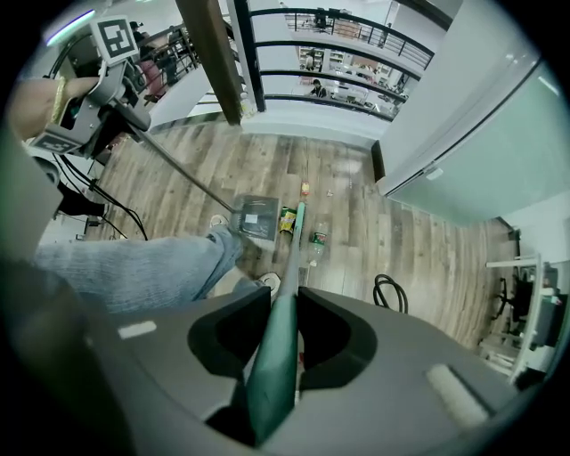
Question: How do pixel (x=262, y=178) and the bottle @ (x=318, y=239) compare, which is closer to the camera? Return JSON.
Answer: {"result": "bottle @ (x=318, y=239)"}

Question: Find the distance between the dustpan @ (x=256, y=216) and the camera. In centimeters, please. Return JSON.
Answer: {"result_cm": 81.7}

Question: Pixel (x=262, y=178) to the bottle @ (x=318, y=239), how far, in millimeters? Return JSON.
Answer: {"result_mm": 534}

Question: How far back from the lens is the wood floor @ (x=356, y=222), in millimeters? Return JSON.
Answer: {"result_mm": 792}

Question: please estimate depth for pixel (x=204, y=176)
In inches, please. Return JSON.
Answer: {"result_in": 35.2}

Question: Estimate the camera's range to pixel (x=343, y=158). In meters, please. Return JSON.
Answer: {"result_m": 0.894}

